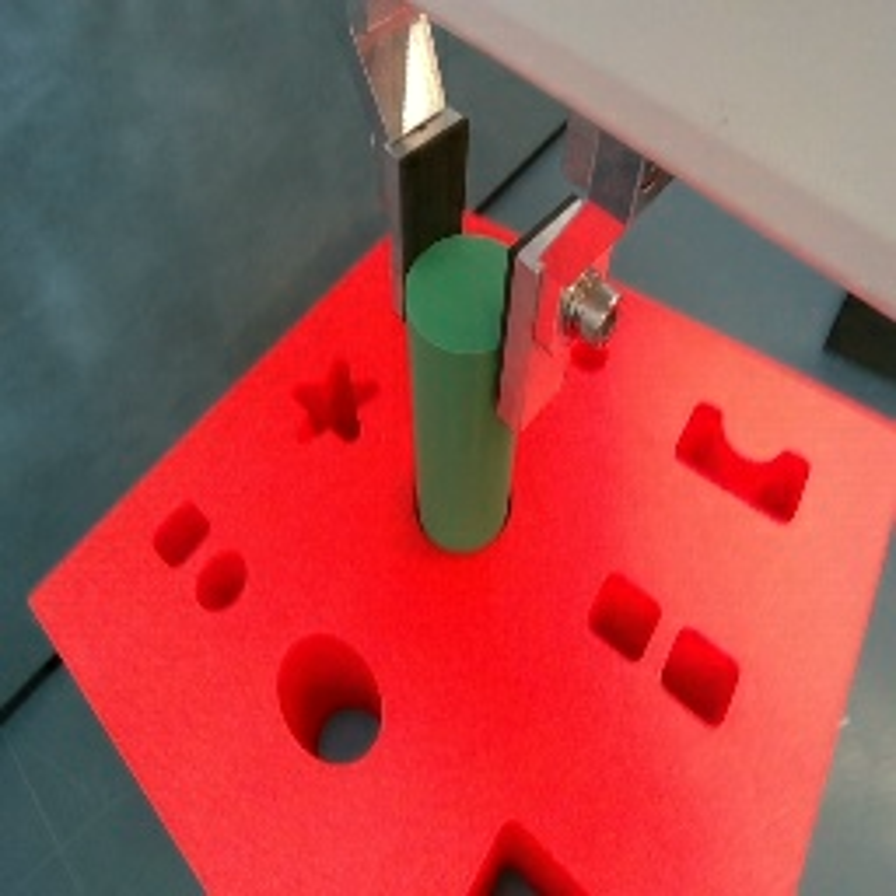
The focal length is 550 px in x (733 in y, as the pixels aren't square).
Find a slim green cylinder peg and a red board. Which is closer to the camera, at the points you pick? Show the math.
Slim green cylinder peg: at (456, 292), depth ≈ 13.7 cm
Red board: at (642, 687), depth ≈ 16.2 cm
Comparison: 13.7 < 16.2
Closer to the camera: slim green cylinder peg
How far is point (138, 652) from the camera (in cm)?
18.2
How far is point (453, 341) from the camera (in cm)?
13.0
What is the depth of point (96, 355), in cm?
25.3
